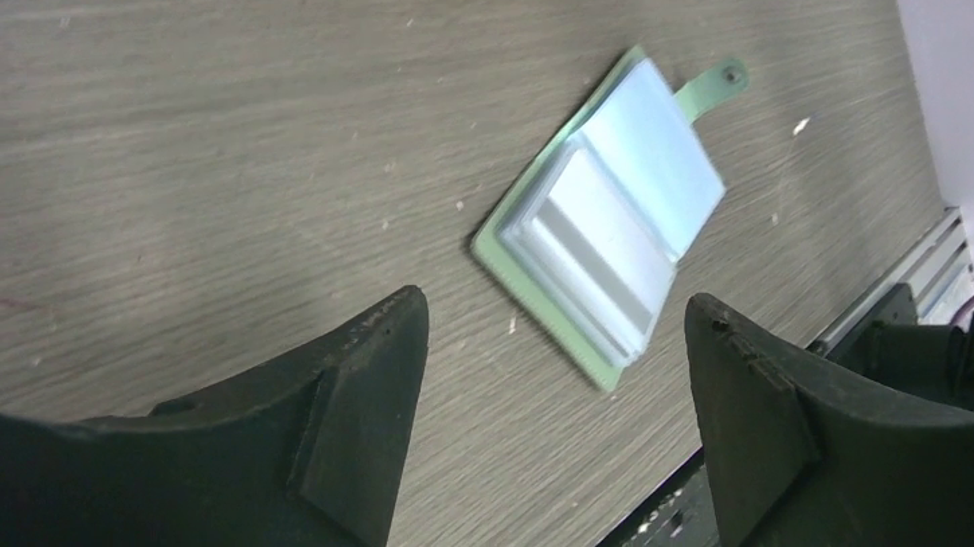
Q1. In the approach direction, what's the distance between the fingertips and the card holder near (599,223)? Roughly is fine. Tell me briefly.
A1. It's 10 centimetres.

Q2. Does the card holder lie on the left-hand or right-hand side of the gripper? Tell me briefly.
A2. Hmm, right.

